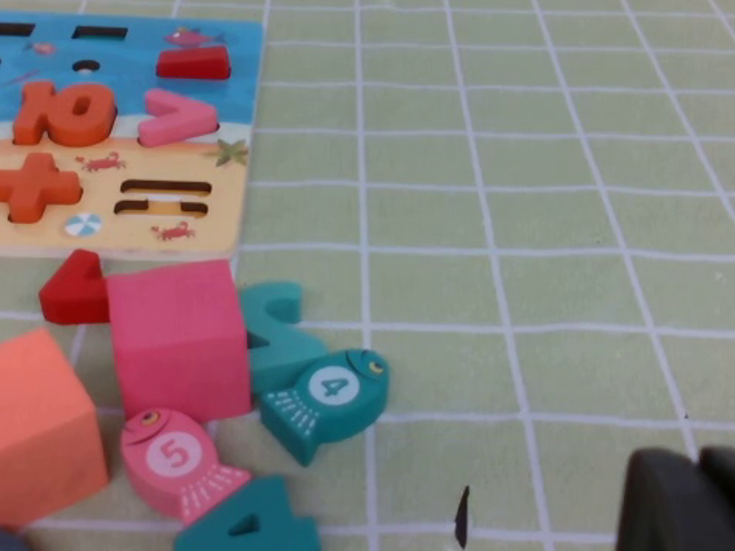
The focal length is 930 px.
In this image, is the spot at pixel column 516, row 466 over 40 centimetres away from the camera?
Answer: No.
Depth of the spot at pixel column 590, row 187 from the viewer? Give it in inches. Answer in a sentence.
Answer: From the viewpoint of this photo, the spot at pixel column 590, row 187 is 12.5 inches away.
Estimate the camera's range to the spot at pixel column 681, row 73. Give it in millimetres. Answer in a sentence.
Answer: From the viewpoint of this photo, the spot at pixel column 681, row 73 is 379 millimetres away.
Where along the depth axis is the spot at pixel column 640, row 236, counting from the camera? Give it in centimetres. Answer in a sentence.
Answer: The spot at pixel column 640, row 236 lies at roughly 29.8 centimetres from the camera.
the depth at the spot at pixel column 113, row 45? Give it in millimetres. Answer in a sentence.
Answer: The distance from the camera to the spot at pixel column 113, row 45 is 366 millimetres.
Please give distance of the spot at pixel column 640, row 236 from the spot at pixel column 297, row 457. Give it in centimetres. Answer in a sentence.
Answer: A straight line from the spot at pixel column 640, row 236 to the spot at pixel column 297, row 457 would be 14.0 centimetres long.
